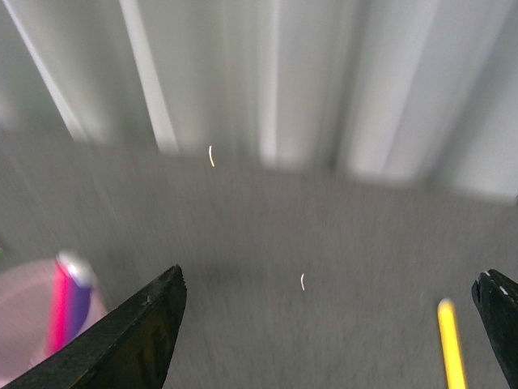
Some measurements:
offset to the pink cup, gripper frame (centimeters; use signs: + is right and down and forward): [-23.0, 14.1, 11.2]
the yellow marker seen at 445,307 offset left or right of the jaws (centimeters; count right as positive): 16.1
up/down move to align with the yellow marker seen at 445,307 (tool frame) (centimeters; positive means down): 23.6
forward gap from the fingertips along the tool axis to the yellow marker seen at 445,307 (centimeters): 21.8
